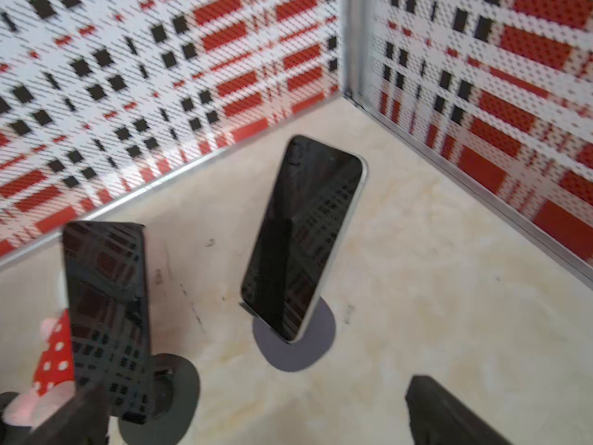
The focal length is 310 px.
(1) If something struck the grey stand at pixel (153, 436) on its left as seen in the photo, would the grey stand at pixel (153, 436) move toward the middle or the edge of the frame?
Solution: The middle
(2) Which way should a wrist camera swing, right or left, to re-center its view from the phone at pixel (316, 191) to the plush toy?
Solution: Left
(3) Looking from the camera, should the label 'the plush toy is on the left of the phone' be rejected?
Solution: No
(4) In pixel coordinates where y counts downward from the top row, which of the plush toy or the phone has the smaller y value?
Solution: The phone
(5) Scanning the photo from top to bottom, which of the phone or the plush toy would you reach first?
Solution: The phone
